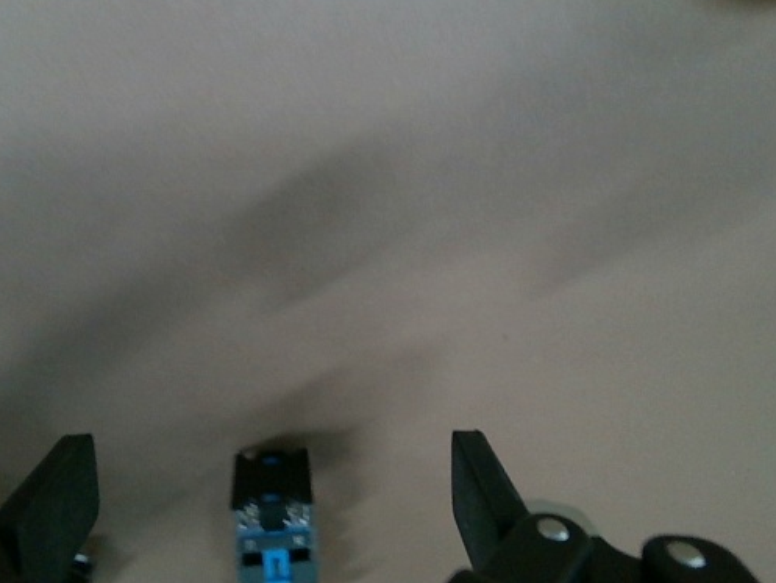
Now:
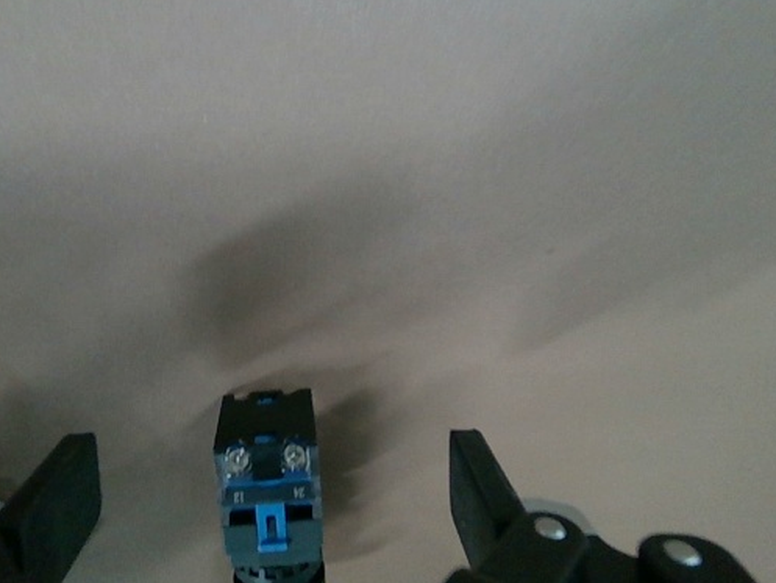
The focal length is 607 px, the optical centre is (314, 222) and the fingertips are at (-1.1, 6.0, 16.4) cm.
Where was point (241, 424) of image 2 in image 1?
[251, 482]
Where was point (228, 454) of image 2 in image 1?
[241, 509]
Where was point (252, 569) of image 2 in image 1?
out of view
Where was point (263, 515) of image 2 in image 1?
[269, 557]
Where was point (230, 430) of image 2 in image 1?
[242, 488]
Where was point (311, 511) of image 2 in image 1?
[308, 554]
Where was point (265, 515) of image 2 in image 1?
[271, 557]
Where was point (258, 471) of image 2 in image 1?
[265, 523]
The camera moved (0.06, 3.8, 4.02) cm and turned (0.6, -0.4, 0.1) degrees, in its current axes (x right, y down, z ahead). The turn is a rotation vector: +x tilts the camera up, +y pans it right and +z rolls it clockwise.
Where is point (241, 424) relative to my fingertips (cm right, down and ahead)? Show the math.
Match in image 1: (251, 482)
Lens distortion: small
Corrected for the turn = (251, 482) rotated by (-0.6, 0.4, -0.1) degrees = (255, 489)
Disparity in y = 489 - 424 = 65 px
Pixels from centre = 489 - 222 = 267 px
Depth = (focal length × move down - pixels from centre × move ahead) / disparity = (607 × 3.8 - 267 × 4.02) / 65 = (2306.6 - 1073.34) / 65 = 1233.26 / 65 = 19.0 cm
Right of the camera = (x - centre x) × depth / focal length = (241 - 314) × 19.0 / 607 = -2.3 cm
Down from the camera = (y - centre y) × depth / focal length = (424 - 222) × 19.0 / 607 = 6.3 cm
Offset = (right, down, depth) - fingertips = (-2.3, 6.3, 19.0) - (-1.1, 6.0, 16.4) = (-1.2, 0.3, 2.6) cm
Between the fingers? no
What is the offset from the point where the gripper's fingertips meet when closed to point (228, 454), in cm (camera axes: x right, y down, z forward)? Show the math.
Match in image 1: (241, 509)
Lens distortion: small
Corrected for the turn = (241, 509) rotated by (-0.6, 0.4, -0.1) degrees = (245, 517)
Disparity in y = 517 - 454 = 63 px
Pixels from centre = 517 - 222 = 295 px
Depth = (focal length × move down - pixels from centre × move ahead) / disparity = (607 × 3.8 - 295 × 4.02) / 63 = (2306.6 - 1185.9) / 63 = 1120.7 / 63 = 17.8 cm
Right of the camera = (x - centre x) × depth / focal length = (228 - 314) × 17.8 / 607 = -2.5 cm
Down from the camera = (y - centre y) × depth / focal length = (454 - 222) × 17.8 / 607 = 6.8 cm
Offset = (right, down, depth) - fingertips = (-2.5, 6.8, 17.8) - (-1.1, 6.0, 16.4) = (-1.4, 0.8, 1.4) cm
Between the fingers? maybe
